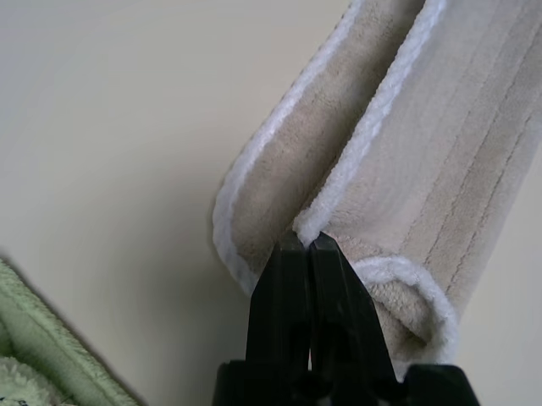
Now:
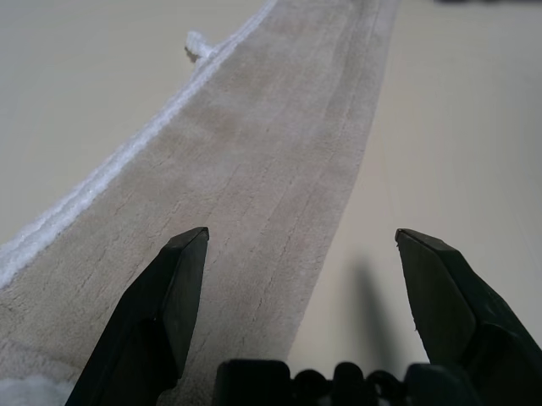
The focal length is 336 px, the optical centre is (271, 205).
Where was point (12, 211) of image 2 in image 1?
[239, 102]
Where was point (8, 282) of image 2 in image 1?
[254, 166]
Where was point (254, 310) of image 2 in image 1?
[440, 223]
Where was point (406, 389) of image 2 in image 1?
on the gripper
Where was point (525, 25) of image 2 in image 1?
out of view
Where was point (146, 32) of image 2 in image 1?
out of view
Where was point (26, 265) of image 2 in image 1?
[263, 153]
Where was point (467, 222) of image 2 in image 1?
out of view
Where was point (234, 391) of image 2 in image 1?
on the gripper
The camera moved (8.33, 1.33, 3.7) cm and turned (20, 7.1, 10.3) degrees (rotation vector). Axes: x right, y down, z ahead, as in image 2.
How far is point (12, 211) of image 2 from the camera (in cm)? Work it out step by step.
In image 1: (239, 102)
Lens distortion: small
Without the rotation = (239, 102) rotated by (-20, -7.1, -10.3) degrees = (191, 232)
Parallax in x = 191 - 12 = 179 px
Pixels from centre = 191 - 271 = -80 px
Depth = (focal length * move right - pixels from centre * move ahead) / parallax = (336 * 8.33 - (-80) * 3.7) / 179 = (2798.88 - (-296)) / 179 = 3094.88 / 179 = 17.3 cm
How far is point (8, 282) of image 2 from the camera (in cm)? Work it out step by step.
In image 1: (254, 166)
Lens distortion: small
Without the rotation = (254, 166) rotated by (-20, -7.1, -10.3) degrees = (215, 293)
Parallax in x = 215 - 8 = 207 px
Pixels from centre = 215 - 271 = -56 px
Depth = (focal length * move right - pixels from centre * move ahead) / parallax = (336 * 8.33 - (-56) * 3.7) / 207 = (2798.88 - (-207.2)) / 207 = 3006.08 / 207 = 14.5 cm
